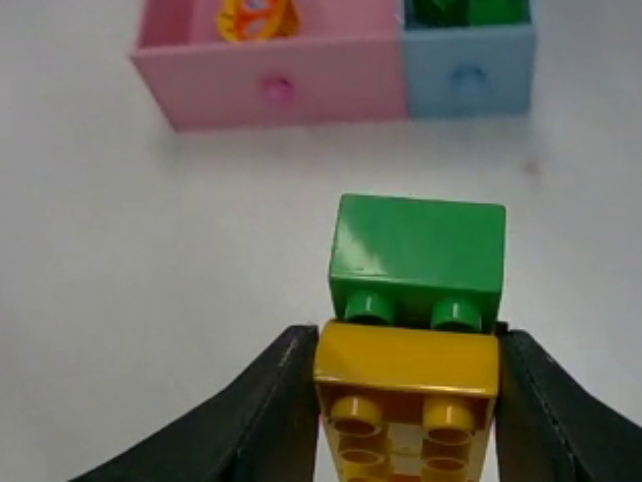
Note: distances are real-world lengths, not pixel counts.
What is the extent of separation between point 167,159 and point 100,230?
0.193 ft

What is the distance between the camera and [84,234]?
1.603ft

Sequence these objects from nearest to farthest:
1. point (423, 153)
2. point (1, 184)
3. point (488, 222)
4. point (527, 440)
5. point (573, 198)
point (527, 440), point (488, 222), point (573, 198), point (423, 153), point (1, 184)

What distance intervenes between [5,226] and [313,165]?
7.45 inches

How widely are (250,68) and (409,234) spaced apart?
1.062 feet

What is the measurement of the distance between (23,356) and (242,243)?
0.134 m

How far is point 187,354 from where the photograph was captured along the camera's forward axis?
1.445 ft

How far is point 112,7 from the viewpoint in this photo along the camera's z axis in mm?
573

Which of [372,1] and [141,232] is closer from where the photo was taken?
[141,232]

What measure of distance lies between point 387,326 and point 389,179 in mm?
332

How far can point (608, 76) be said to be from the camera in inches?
18.75

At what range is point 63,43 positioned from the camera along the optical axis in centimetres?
56.4

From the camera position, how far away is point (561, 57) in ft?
1.604

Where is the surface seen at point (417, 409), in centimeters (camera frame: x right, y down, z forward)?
(1.7, 2.9, 13.6)

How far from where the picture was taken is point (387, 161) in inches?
18.72

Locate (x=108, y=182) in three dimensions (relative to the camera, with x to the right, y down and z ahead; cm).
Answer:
(-12.8, -3.6, 50.3)

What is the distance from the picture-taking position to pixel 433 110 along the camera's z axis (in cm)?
47.7

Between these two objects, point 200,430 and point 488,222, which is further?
point 488,222

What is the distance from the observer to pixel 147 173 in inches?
19.72

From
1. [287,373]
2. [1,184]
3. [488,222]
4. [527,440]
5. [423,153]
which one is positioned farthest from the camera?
[1,184]

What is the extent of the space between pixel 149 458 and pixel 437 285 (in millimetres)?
67

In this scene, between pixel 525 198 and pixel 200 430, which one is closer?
pixel 200 430

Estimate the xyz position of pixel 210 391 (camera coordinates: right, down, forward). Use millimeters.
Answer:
(-57, 79, 429)
